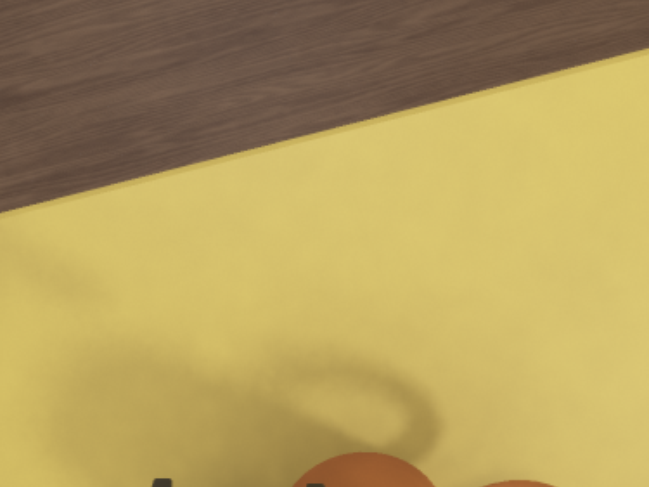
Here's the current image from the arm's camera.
point (257, 434) z distance from camera:
8.7 inches.
point (360, 168) camera range:
8.3 inches.
point (122, 312) distance from lens:
8.2 inches.
measured depth of point (63, 383):
8.3 inches.
point (452, 321) ↔ point (63, 383) distance:
5.6 inches.
estimated 3D distance, point (360, 168) to point (487, 101):
1.8 inches.
point (452, 321) camera distance:
8.7 inches.
measured depth of point (487, 101):
8.4 inches.
